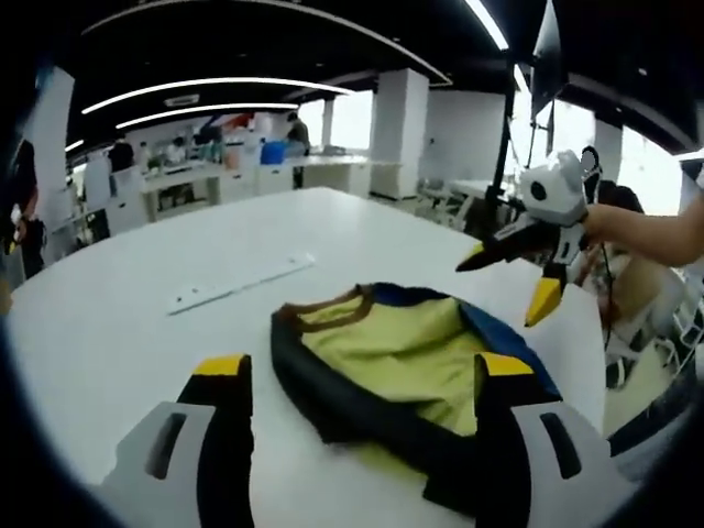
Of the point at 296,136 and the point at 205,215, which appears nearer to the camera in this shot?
the point at 205,215

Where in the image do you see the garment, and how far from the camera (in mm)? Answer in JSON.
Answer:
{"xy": [402, 369], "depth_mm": 237}

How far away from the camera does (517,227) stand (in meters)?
0.249

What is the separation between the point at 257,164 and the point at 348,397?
2.472 meters

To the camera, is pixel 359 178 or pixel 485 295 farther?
pixel 359 178

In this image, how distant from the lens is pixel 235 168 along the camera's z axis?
192.8 centimetres

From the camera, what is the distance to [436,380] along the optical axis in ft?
0.728

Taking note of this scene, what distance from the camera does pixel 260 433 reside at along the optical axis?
153 millimetres

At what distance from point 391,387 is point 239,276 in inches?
12.40

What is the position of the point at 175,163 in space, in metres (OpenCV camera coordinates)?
(-4.074, -2.090, 3.549)

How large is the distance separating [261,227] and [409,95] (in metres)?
4.046

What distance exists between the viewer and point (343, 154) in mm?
3945

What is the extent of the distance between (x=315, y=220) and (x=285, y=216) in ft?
0.345

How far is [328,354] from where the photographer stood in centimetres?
24.9

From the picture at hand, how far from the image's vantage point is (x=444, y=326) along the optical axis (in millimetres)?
264

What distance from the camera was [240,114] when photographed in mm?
4405

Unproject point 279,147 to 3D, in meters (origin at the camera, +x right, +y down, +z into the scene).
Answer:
(-0.873, -1.182, 2.177)

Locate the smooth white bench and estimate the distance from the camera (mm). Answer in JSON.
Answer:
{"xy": [164, 264], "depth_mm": 379}

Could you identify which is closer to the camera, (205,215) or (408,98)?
(205,215)
